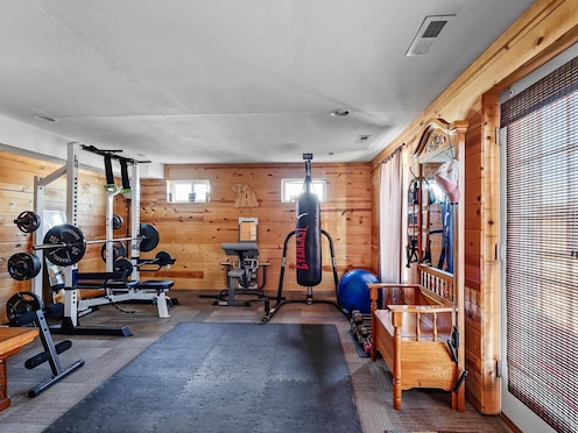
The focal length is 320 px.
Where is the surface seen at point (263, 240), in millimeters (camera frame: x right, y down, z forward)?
(-438, 428, 5664)

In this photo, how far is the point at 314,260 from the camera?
165 inches

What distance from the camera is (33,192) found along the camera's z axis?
13.9 feet

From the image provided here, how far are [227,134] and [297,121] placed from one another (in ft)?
3.08

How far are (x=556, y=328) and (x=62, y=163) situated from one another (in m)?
5.55

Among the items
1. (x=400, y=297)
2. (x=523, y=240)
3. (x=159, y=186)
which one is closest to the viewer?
(x=523, y=240)

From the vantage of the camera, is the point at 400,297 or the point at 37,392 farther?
the point at 400,297

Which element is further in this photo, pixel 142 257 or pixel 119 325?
pixel 142 257

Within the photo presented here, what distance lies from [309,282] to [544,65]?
327 centimetres

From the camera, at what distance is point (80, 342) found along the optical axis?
3.40 meters

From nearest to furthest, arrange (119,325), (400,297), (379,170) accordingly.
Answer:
1. (400,297)
2. (119,325)
3. (379,170)

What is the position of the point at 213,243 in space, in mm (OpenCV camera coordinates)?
(-1351, 499, 5788)

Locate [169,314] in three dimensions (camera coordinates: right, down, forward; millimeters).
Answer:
(-1641, 1361, 4423)

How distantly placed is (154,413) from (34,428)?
0.68 m

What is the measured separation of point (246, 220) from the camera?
5669 mm

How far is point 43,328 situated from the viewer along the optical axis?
8.50 feet

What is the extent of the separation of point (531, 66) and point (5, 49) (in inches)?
118

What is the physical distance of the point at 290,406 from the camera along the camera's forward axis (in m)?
2.16

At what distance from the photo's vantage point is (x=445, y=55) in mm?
1980

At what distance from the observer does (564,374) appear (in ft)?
4.81

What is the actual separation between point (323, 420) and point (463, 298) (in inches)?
47.5

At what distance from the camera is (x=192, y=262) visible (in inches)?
228

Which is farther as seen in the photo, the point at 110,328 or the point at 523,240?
the point at 110,328
